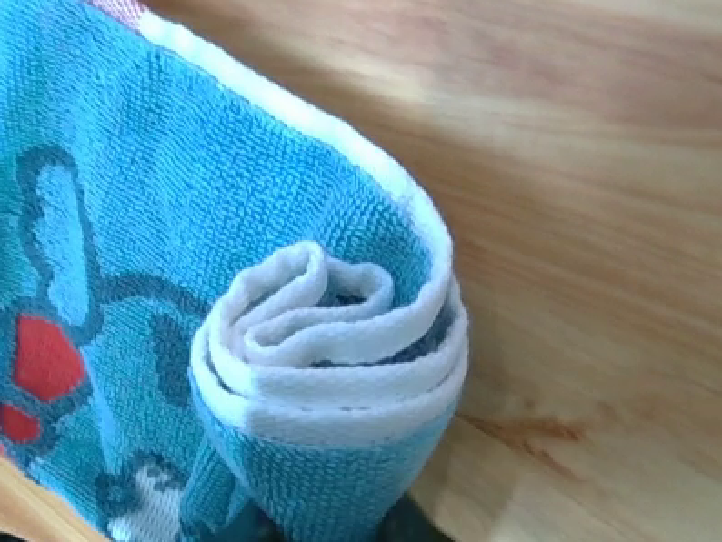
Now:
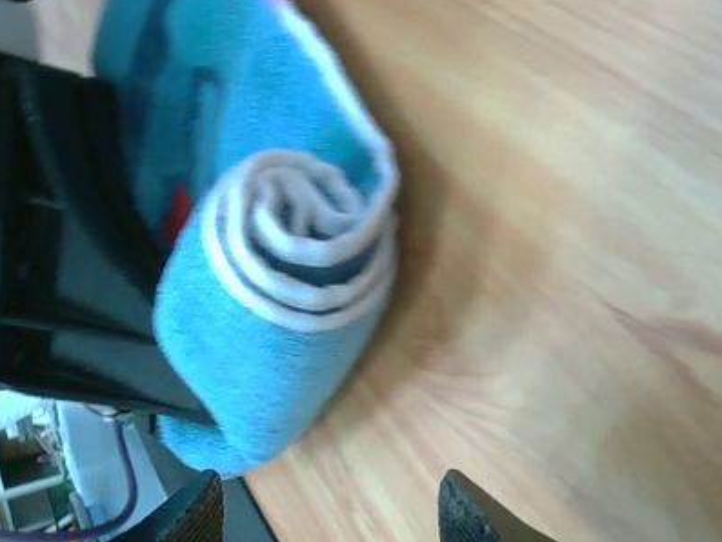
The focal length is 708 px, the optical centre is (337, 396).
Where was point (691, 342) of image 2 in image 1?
[547, 435]
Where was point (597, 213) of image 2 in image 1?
hidden
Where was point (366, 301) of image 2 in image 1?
moved
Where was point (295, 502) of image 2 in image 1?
out of view
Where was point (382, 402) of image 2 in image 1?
out of view
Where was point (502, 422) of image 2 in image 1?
out of view
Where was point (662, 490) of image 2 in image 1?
out of view
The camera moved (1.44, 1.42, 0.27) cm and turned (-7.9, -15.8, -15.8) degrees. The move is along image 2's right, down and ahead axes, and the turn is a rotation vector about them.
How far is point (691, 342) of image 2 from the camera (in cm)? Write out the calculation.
In image 1: (547, 435)
Lens distortion: small
Corrected for the turn = (547, 435) rotated by (7.9, 15.8, 15.8) degrees = (773, 429)
Shift in y = 429 - 342 = 87 px
Pixels from centre = 429 - 396 = 33 px
Depth = (focal length * move down - pixels from centre * move ahead) / shift = (708 * 1.42 - 33 * 0.27) / 87 = (1005.36 - 8.91) / 87 = 996.45 / 87 = 11.5 cm
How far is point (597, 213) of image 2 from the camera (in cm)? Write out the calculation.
In image 1: hidden, so can't triangulate
Depth by eye: about 12.4 cm
